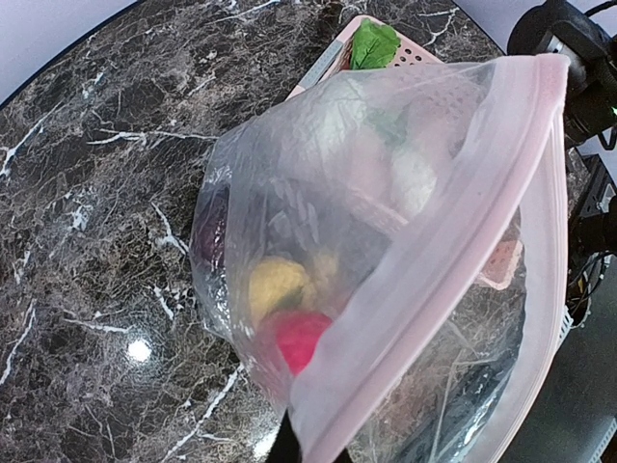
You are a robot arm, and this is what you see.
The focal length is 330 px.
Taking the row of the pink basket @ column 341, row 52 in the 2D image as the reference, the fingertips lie below it.
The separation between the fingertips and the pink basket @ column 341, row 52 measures 13.7 in.
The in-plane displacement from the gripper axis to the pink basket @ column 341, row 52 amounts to 1.6 in to the right and 5.4 in up.
